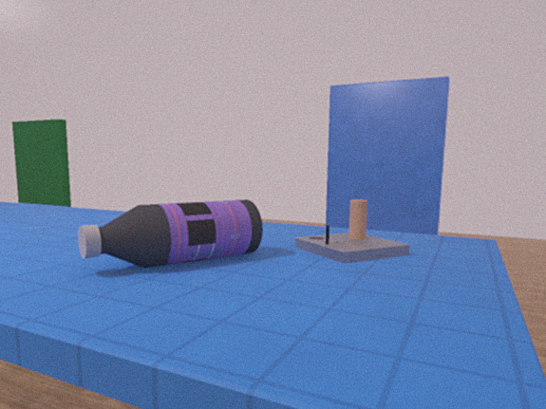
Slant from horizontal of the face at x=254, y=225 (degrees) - 79°
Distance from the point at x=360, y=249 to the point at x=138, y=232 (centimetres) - 23 centimetres
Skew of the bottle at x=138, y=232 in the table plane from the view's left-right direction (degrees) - 37°
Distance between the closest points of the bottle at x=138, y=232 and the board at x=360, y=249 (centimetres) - 7 centimetres
